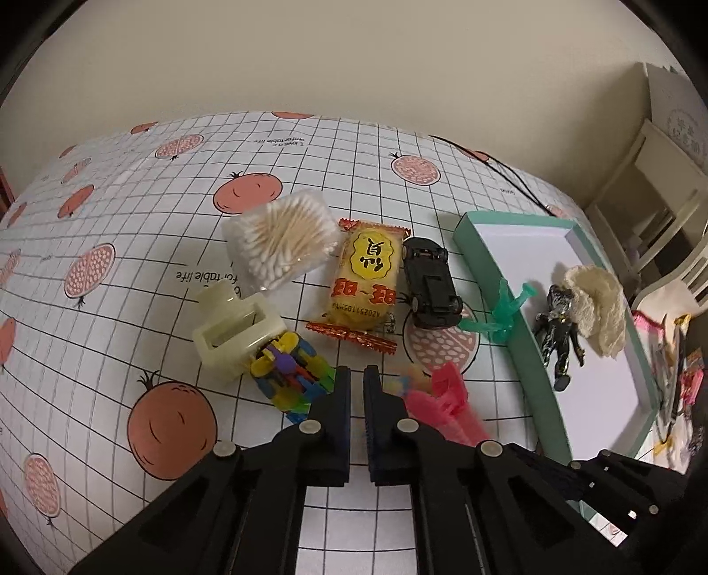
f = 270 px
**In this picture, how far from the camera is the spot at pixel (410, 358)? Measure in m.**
about 0.179 m

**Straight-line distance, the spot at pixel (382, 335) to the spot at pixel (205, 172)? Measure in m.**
about 0.259 m

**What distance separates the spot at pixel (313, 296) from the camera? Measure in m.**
about 0.191 m

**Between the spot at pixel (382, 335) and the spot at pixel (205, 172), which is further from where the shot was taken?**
the spot at pixel (205, 172)

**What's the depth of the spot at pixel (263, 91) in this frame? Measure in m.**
about 0.325 m

